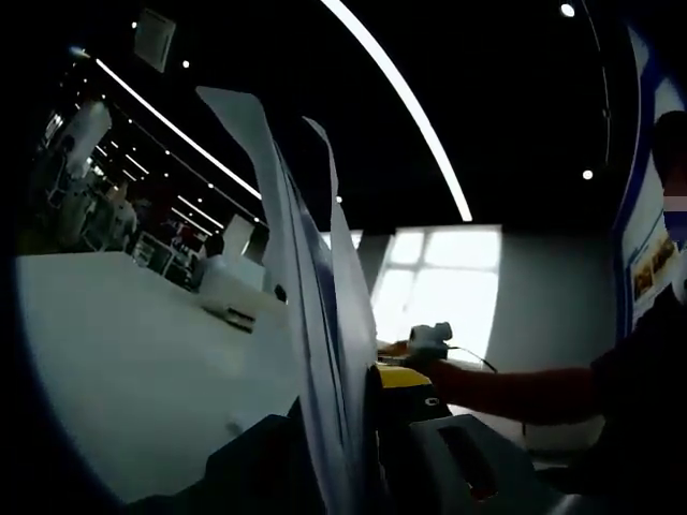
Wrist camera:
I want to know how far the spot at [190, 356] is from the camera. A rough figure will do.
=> 22 cm
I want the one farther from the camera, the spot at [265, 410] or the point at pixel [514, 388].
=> The point at pixel [514, 388]
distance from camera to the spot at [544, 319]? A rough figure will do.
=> 175 cm
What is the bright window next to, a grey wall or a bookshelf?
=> The bright window is next to a grey wall.
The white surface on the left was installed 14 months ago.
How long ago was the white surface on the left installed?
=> It was installed 14 months ago.
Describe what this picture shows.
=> A wide-angle view from low down shows a pale, thin sheet of material standing up in front of the camera, with a white surface on the left, a person's outstretched arm on the right, and a dark ceiling with bright lights above.
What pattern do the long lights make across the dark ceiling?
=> They make bright white stripes across the dark ceiling.
